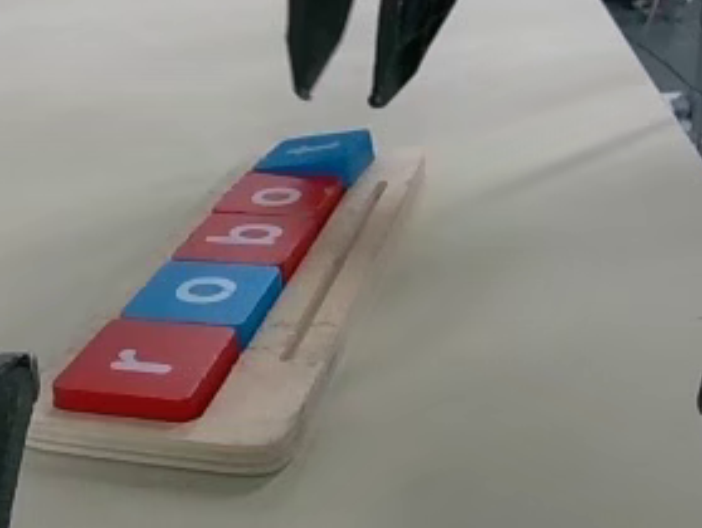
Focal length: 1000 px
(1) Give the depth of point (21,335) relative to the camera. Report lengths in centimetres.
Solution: 24
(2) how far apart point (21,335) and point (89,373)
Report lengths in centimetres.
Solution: 5
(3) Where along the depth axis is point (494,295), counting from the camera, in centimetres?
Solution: 24
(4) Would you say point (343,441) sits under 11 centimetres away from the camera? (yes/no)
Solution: no
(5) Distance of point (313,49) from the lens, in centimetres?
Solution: 32
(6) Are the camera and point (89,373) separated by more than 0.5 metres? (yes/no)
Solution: no
